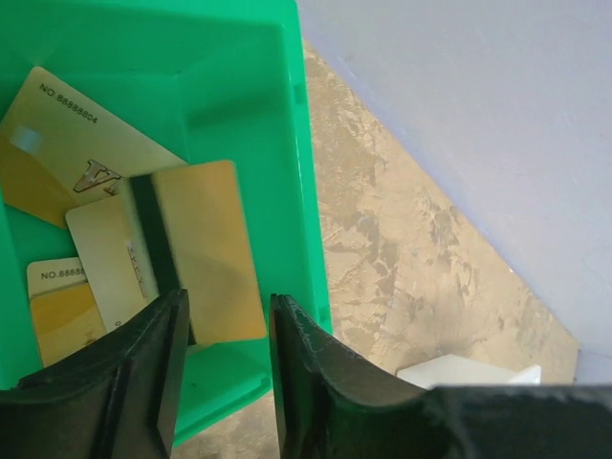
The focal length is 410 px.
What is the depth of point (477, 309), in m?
0.46
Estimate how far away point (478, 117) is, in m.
0.29
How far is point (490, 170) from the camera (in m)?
0.34
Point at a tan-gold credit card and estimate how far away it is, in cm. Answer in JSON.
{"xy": [67, 148], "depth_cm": 16.5}
